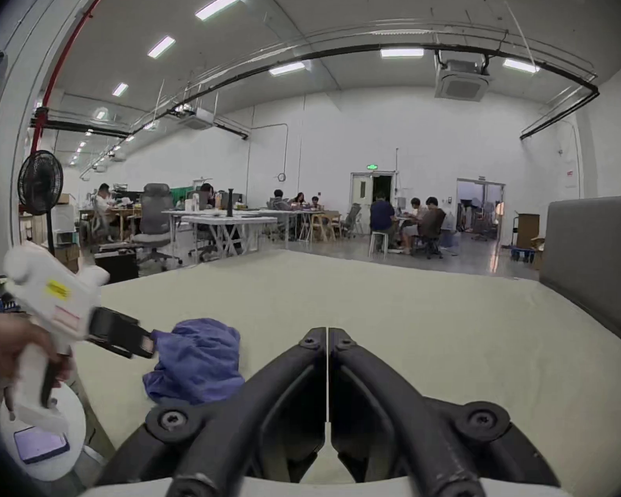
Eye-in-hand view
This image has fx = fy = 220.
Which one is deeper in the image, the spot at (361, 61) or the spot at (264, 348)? the spot at (361, 61)
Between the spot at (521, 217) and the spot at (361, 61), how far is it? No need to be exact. 603cm
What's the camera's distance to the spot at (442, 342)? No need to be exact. 50cm
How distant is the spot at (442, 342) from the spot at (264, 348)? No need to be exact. 47cm
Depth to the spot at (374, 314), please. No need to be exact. 70cm
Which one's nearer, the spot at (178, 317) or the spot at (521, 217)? the spot at (178, 317)
